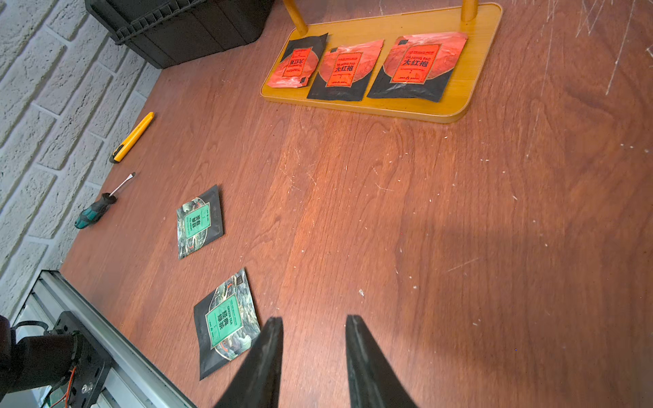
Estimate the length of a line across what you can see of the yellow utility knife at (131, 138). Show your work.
Actual size ≈ 15.7 cm
Endpoints: (112, 162), (153, 112)
Size in pixels = sqrt((153 - 112)^2 + (162 - 112)^2) = 65 px
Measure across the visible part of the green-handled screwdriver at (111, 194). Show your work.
Actual size ≈ 17.2 cm
Endpoints: (78, 228), (134, 172)
Size in pixels = sqrt((134 - 78)^2 + (228 - 172)^2) = 79 px
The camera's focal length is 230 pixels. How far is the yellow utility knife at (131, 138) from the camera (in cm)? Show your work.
Distance from the camera = focal length * actual size / size in pixels = 230 * 15.7 / 65 = 55.6 cm
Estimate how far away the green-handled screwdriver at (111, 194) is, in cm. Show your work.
Distance from the camera = focal length * actual size / size in pixels = 230 * 17.2 / 79 = 50.1 cm
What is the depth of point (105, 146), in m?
0.62
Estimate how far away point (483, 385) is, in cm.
16.0
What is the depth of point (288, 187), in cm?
29.2
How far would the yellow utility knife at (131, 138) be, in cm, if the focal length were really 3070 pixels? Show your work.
Distance from the camera = focal length * actual size / size in pixels = 3070 * 15.7 / 65 = 741.5 cm
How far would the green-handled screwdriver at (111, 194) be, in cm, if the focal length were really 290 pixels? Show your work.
Distance from the camera = focal length * actual size / size in pixels = 290 * 17.2 / 79 = 63.1 cm
